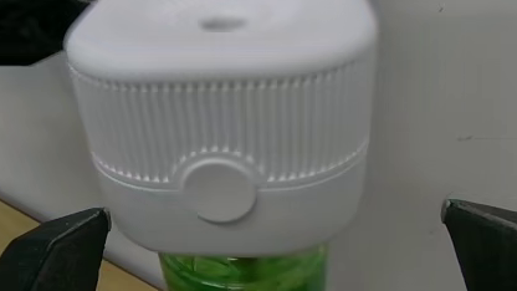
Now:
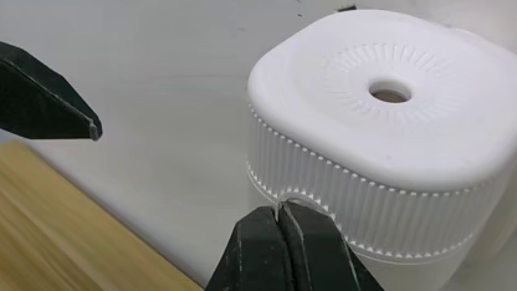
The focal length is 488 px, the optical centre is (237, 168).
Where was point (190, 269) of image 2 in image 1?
hidden
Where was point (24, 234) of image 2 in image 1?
out of view
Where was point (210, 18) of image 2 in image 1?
out of view
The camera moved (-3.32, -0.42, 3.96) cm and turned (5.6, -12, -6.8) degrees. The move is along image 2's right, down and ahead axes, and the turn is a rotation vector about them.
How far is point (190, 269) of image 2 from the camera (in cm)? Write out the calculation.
Match in image 1: hidden, so can't triangulate
Depth ~ 41.4 cm
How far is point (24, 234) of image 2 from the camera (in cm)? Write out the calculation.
Match in image 1: out of view, so can't triangulate
Depth ~ 45.1 cm
